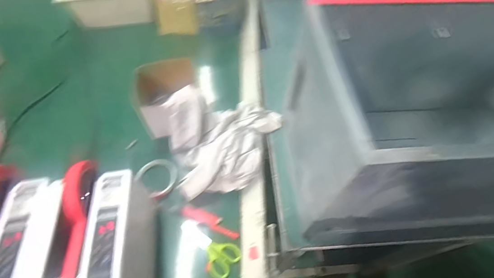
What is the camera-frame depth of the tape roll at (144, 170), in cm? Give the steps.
Opposite edges: (150, 195), (177, 169)
Real size across the view ≈ 8.1 cm
Size in the image = √((177 - 150)² + (195 - 169)²) = 37 px
Focal length ≈ 260 px
Distance from the camera = focal length · real size / size in the image = 260 · 8.1 / 37 = 56.9 cm
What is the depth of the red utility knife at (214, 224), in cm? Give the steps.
Opposite edges: (182, 207), (239, 235)
Real size across the view ≈ 12.7 cm
Size in the image = √((239 - 182)² + (235 - 207)²) = 64 px
Distance from the camera = focal length · real size / size in the image = 260 · 12.7 / 64 = 51.6 cm
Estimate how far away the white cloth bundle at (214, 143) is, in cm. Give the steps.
Opposite edges: (168, 126), (281, 126)
Real size across the view ≈ 24.6 cm
Size in the image = 281 - 168 = 113 px
Distance from the camera = focal length · real size / size in the image = 260 · 24.6 / 113 = 56.6 cm
